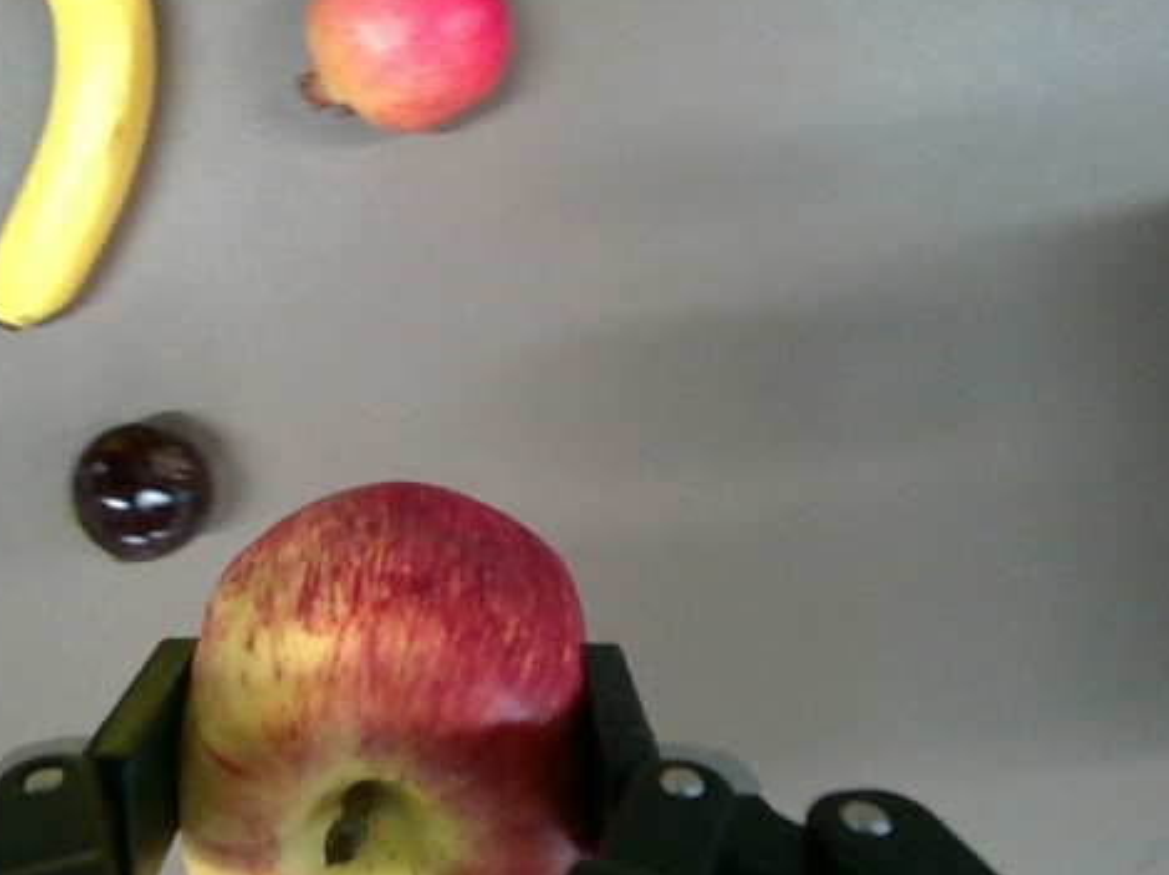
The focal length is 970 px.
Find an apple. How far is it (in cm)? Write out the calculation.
Position in the image: (381, 727)
Opposite edges: (187, 710), (578, 710)
Apparent size = 578 - 187 = 391 px
True size ≈ 5.6 cm
Depth = focal length * true size / apparent size = 970 * 5.6 / 391 = 13.9 cm
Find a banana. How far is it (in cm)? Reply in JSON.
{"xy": [55, 232], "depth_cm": 39.8}
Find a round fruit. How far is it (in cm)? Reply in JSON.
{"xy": [409, 18], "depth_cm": 34.9}
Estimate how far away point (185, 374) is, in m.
0.446
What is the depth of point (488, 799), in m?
0.129
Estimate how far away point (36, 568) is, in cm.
46.3
